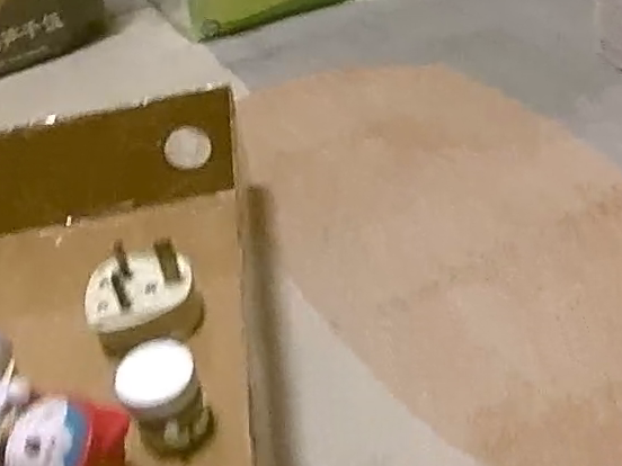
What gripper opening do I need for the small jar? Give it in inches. Approximately 1.1 inches.
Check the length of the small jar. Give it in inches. Approximately 1.8 inches.
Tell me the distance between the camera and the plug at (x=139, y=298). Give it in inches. Approximately 14.6 inches.
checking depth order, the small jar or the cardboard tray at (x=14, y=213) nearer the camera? The small jar.
